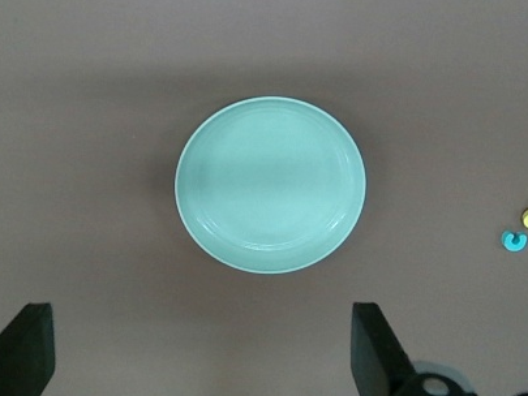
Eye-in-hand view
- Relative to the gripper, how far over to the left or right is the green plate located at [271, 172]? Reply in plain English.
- Maybe 48 mm right.
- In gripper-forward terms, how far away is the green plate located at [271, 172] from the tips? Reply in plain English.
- 379 mm more.
